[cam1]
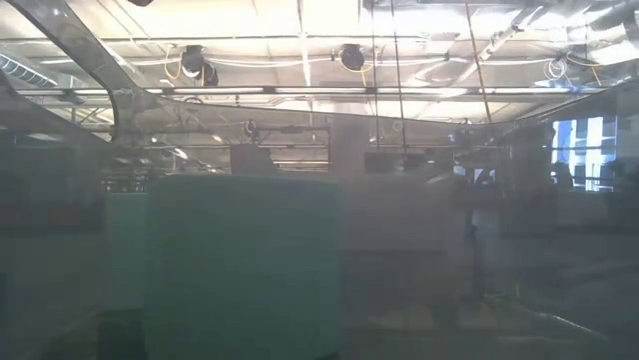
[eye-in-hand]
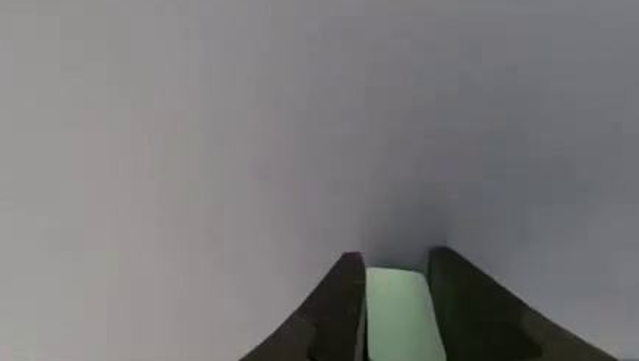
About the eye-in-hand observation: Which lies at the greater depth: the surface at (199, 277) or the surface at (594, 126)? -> the surface at (199, 277)
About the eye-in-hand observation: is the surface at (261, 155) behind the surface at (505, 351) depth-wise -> yes
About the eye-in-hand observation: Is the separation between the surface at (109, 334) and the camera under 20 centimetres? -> yes
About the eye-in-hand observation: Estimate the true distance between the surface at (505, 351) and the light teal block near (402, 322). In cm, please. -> roughly 2.6 centimetres
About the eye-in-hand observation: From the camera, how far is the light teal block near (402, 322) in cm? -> roughly 8.4 centimetres
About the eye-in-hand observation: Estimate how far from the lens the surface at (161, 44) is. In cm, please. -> roughly 9.1 centimetres
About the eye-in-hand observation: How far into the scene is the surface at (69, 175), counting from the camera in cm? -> roughly 11.1 centimetres
